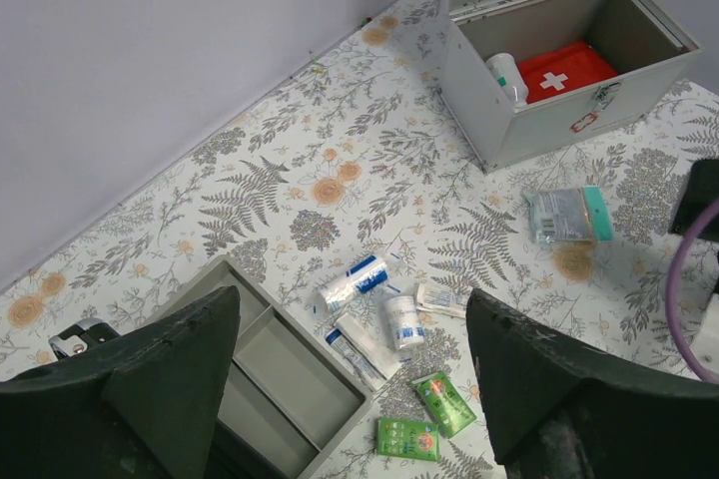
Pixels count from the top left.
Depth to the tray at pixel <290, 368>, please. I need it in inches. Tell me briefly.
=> The tray at pixel <290, 368> sits 18.4 inches from the camera.
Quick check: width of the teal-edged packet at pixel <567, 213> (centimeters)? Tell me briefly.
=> The teal-edged packet at pixel <567, 213> is approximately 6.7 centimeters in width.
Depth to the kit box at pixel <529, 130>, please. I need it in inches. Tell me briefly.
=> From the lens, the kit box at pixel <529, 130> is about 19.9 inches away.
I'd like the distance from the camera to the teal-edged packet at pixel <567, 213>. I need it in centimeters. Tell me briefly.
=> In this image, the depth of the teal-edged packet at pixel <567, 213> is roughly 52.5 centimeters.
